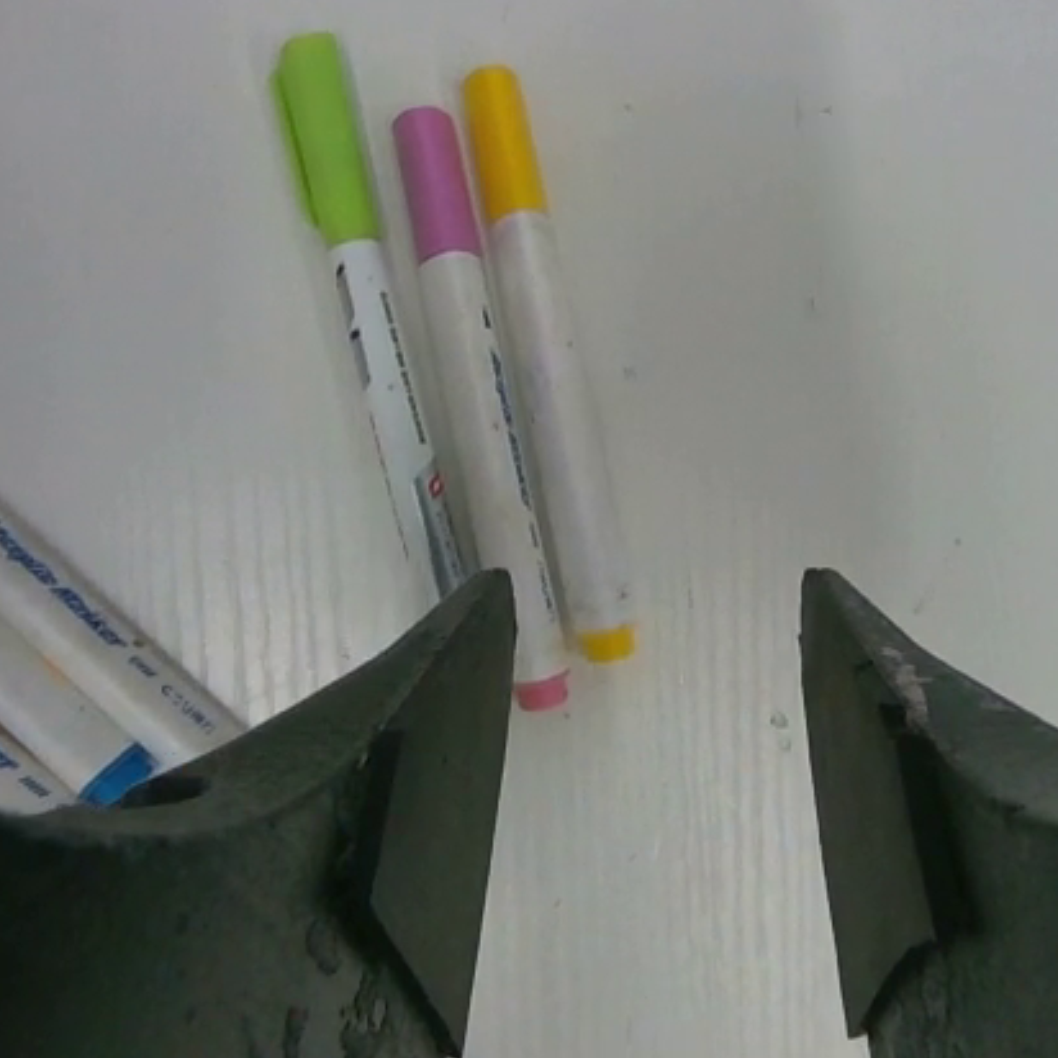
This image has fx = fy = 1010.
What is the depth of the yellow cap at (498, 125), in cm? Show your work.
True size ~ 2.9 cm
Edge pixels: (487, 68), (516, 212)
Size in pixels = sqrt((516 - 487)**2 + (212 - 68)**2) = 147 px
Depth = focal length * true size / size in pixels = 1010 * 2.9 / 147 = 19.9 cm
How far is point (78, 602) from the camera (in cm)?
18.3
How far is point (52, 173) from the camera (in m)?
0.191
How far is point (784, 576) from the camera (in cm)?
21.8
